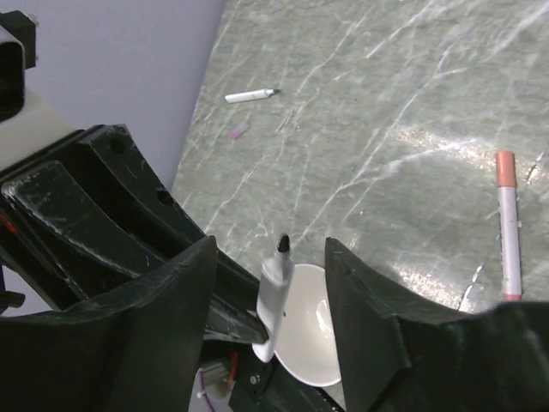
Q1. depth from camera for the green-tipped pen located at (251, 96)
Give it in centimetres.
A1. 49.2

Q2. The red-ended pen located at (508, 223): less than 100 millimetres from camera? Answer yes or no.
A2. No

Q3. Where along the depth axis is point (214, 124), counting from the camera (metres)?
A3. 0.559

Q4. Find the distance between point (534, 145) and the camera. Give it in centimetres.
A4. 26.9

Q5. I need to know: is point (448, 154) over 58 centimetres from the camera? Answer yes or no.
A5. No

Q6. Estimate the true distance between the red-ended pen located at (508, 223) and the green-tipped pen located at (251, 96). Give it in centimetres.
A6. 36.1

